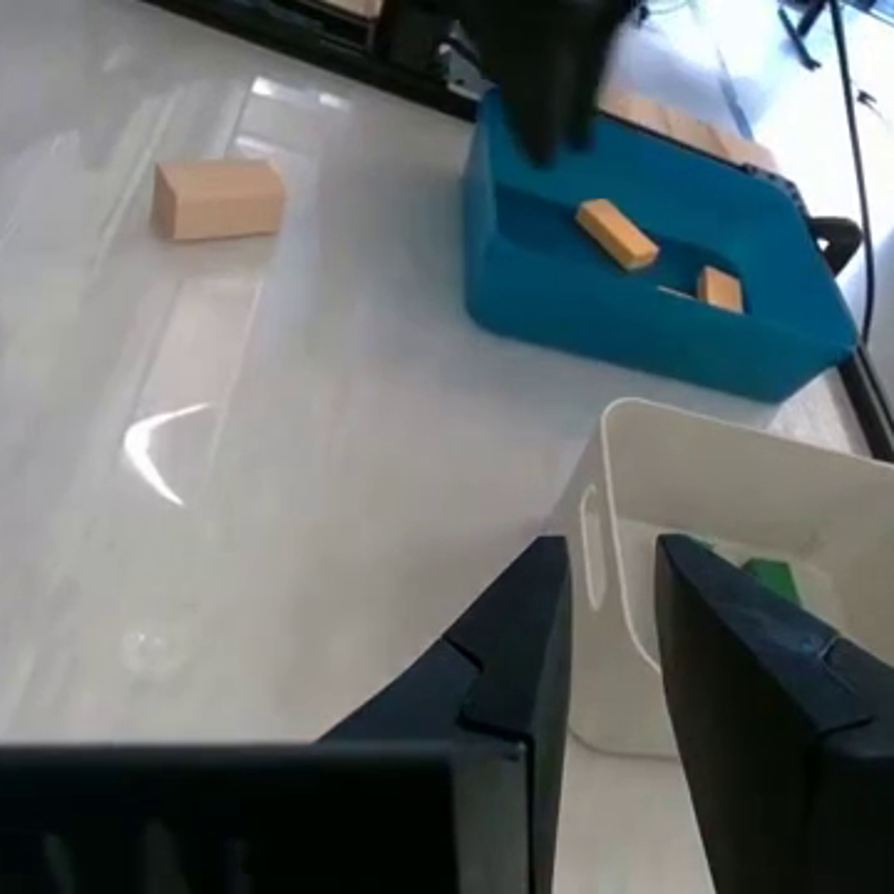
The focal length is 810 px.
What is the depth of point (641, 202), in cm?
61.4
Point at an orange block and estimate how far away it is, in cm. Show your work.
Pixel: (634, 249)
Opposite edges: (584, 202), (648, 265)
Size in pixels = √((648 - 584)² + (265 - 202)²) = 90 px
Actual size ≈ 6.3 cm
Distance = focal length × actual size / size in pixels = 810 × 6.3 / 90 = 56.7 cm
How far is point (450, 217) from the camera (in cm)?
52.9
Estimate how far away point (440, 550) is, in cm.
36.5
